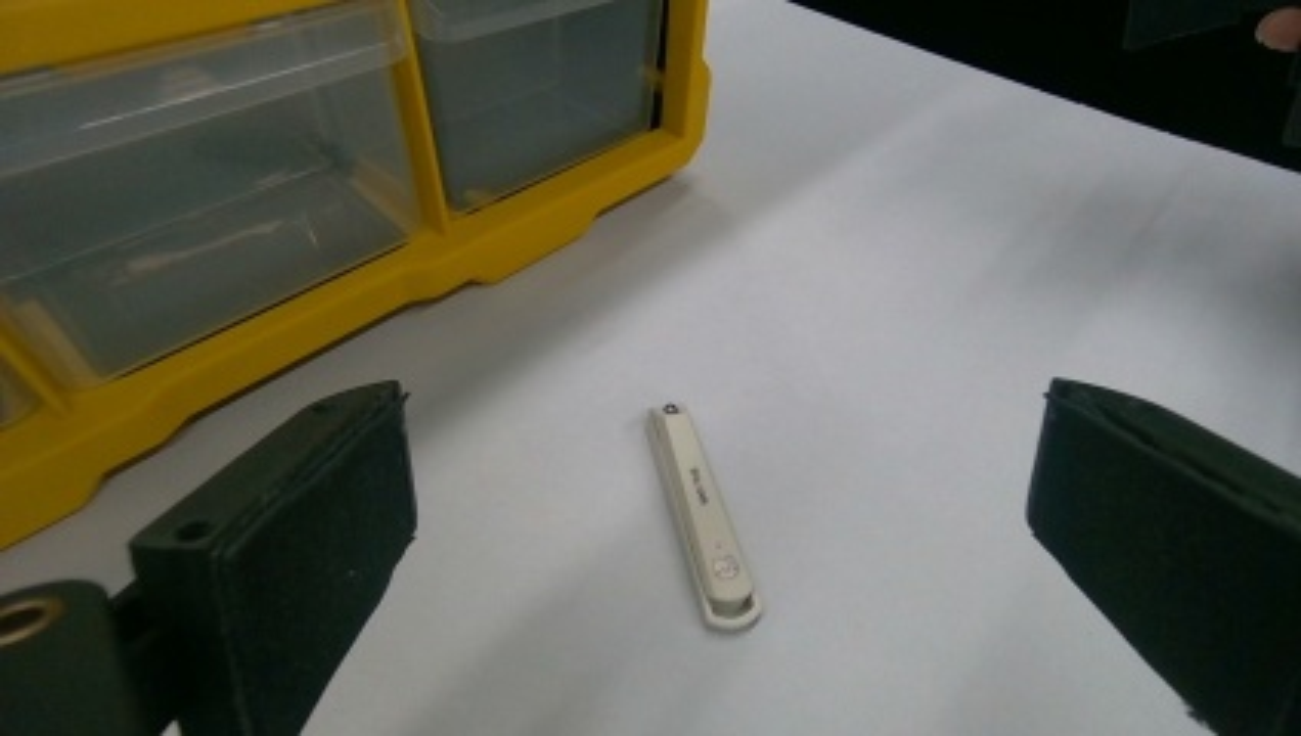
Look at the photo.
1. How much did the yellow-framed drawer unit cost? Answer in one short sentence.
The photo doesn't show what the drawer unit cost, so I can't tell.
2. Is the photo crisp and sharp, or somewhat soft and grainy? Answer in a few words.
Somewhat soft and grainy
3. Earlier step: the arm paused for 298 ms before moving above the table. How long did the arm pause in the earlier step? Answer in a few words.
298 ms
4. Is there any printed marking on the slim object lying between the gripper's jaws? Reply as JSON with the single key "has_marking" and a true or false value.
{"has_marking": true}
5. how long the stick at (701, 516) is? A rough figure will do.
7 cm.
